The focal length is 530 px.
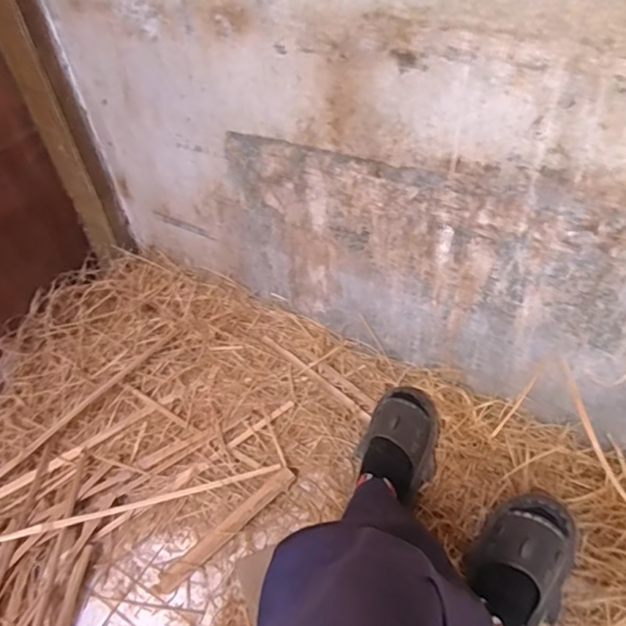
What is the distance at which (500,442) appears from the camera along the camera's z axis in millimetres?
974

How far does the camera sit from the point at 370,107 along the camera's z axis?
2.545ft

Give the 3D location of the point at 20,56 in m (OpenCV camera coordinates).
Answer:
(-0.562, -0.493, 1.025)

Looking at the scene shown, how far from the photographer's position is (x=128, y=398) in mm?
1197

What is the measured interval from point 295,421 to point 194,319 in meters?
0.335

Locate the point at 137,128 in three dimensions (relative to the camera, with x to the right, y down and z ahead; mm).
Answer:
(-354, -373, 1077)

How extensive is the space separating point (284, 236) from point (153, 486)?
567mm

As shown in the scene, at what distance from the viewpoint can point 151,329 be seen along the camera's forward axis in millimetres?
1243

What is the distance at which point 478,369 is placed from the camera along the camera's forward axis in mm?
1033

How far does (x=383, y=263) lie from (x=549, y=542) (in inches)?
20.55

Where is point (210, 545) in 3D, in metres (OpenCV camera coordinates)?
(-0.190, 0.433, 0.990)

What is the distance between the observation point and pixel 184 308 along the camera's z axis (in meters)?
1.226

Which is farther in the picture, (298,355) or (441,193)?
(298,355)

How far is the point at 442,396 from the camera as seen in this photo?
109.9cm

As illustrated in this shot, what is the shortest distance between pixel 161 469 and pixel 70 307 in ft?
1.669

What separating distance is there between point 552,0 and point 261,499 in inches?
35.52

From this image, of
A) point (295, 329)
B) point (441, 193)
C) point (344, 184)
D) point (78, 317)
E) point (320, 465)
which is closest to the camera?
point (441, 193)

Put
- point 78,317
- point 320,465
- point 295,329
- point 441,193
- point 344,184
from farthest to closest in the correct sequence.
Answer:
1. point 78,317
2. point 295,329
3. point 320,465
4. point 344,184
5. point 441,193

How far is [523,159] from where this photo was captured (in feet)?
2.322

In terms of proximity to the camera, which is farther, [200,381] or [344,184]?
[200,381]

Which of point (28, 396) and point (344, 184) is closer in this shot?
point (344, 184)

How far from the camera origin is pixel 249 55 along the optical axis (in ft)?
2.705

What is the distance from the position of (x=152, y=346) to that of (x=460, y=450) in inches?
27.87
